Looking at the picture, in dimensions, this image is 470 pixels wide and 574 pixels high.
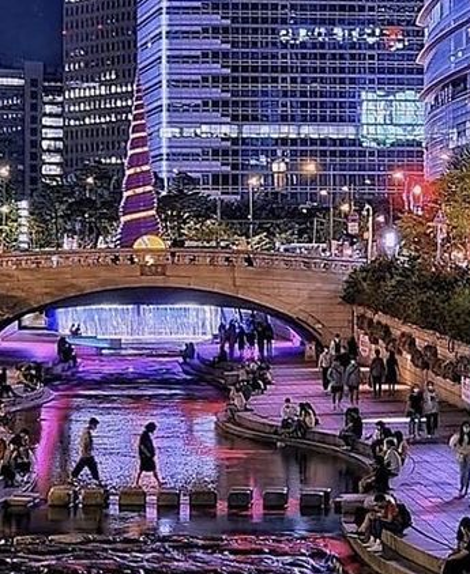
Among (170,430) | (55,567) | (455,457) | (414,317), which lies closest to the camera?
(55,567)

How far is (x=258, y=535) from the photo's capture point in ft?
113

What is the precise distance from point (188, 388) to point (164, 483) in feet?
110

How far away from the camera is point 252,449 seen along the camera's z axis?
50851 mm

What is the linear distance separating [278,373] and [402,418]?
24.3 m

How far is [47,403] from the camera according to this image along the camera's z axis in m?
67.4

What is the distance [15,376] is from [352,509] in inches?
1517

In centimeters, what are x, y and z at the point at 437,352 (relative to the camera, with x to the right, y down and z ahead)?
(735, 240, 6147)

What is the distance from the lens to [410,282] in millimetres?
71298

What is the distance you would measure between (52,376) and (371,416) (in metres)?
26.4

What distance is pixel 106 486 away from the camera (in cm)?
4206

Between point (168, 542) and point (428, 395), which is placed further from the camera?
point (428, 395)

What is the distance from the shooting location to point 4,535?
3418cm

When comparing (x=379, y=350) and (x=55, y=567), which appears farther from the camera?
(x=379, y=350)

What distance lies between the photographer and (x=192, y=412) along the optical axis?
64102 mm

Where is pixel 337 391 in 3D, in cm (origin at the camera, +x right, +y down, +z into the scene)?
(357, 365, 5900)

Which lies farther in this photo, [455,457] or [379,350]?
[379,350]

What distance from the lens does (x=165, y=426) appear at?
2309 inches

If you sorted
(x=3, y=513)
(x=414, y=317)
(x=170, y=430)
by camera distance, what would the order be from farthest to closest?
(x=414, y=317)
(x=170, y=430)
(x=3, y=513)

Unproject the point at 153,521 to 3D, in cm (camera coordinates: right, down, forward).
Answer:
(-175, 506, 3604)

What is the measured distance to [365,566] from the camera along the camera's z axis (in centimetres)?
3052

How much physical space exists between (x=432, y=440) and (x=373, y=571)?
17613mm

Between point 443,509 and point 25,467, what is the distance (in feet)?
38.1
